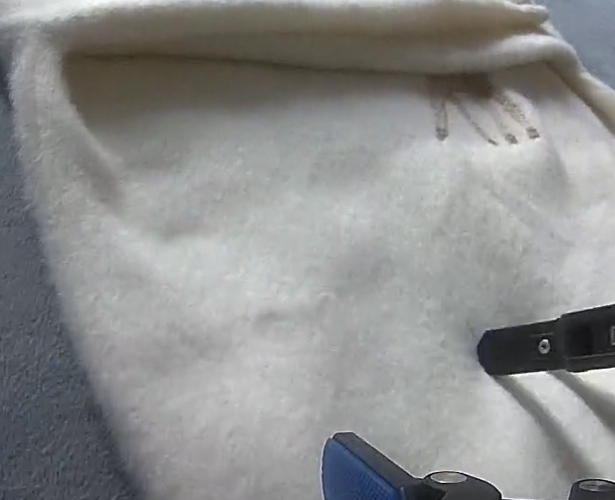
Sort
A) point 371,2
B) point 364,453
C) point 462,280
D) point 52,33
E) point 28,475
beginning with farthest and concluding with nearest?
point 371,2 > point 462,280 > point 52,33 > point 28,475 > point 364,453

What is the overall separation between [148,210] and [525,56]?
1.018 ft

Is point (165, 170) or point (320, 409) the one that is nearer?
point (320, 409)

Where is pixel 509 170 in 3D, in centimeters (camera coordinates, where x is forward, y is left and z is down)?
(34.9, -10.9, -4.2)

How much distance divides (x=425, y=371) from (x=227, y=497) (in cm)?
9.7

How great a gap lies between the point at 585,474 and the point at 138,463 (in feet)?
0.586

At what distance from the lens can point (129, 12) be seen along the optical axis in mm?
260

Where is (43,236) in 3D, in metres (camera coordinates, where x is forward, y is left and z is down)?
(0.202, 0.083, -0.005)

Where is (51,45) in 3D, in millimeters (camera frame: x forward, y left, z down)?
(234, 94, -79)

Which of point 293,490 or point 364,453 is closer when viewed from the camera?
point 364,453

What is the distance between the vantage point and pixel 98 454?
0.595 ft

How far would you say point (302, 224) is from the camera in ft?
0.843

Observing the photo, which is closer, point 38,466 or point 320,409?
point 38,466

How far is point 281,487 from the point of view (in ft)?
0.596

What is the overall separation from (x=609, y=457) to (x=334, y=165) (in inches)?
6.75

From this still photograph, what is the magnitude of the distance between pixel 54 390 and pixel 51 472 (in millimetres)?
26

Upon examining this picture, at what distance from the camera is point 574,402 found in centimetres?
27.1

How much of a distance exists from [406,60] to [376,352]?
186mm

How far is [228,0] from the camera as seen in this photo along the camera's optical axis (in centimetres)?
28.8

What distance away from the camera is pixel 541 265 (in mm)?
315

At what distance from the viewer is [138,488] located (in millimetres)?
181

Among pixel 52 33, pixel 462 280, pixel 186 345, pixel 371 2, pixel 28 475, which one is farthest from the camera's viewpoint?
pixel 371 2

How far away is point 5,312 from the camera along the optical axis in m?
0.193
